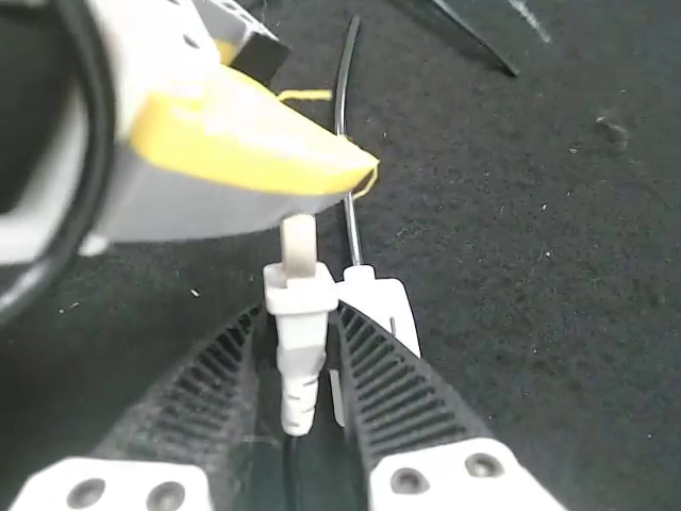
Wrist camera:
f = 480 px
> What distance is the white socket at (382, 309) from the camera at?
Options: 308 millimeters | 175 millimeters
175 millimeters
> The point at (317, 344) — depth?
Options: 68 millimeters | 199 millimeters | 340 millimeters | 117 millimeters
117 millimeters
> Under 30 millimeters from the camera, the point at (60, 66)?
Options: No | Yes
No
> What's the camera's distance to the point at (412, 394)?
Options: 92 millimeters | 200 millimeters | 435 millimeters | 948 millimeters
92 millimeters
> Need depth of the point at (558, 484) from the camera.
Options: 185 millimeters | 71 millimeters | 44 millimeters | 115 millimeters
185 millimeters
> Range to the point at (590, 39)?
Options: 140 millimeters | 280 millimeters
280 millimeters
> Estimate the real-world distance between the white socket at (382, 309) and the point at (593, 193).
Options: 137 millimeters | 259 millimeters
137 millimeters
> Quick one: depth of the point at (518, 125)?
Options: 243 millimeters | 487 millimeters
243 millimeters
